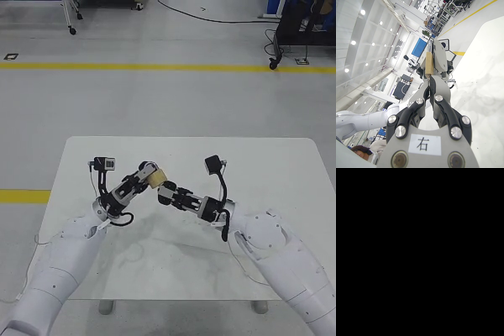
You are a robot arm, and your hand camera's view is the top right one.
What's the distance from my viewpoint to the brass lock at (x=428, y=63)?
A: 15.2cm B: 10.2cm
A
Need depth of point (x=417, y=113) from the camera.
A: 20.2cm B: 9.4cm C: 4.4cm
B
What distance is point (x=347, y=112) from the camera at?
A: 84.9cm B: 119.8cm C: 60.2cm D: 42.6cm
D
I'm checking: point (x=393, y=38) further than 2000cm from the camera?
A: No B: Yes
A
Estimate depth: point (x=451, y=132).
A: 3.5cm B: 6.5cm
B
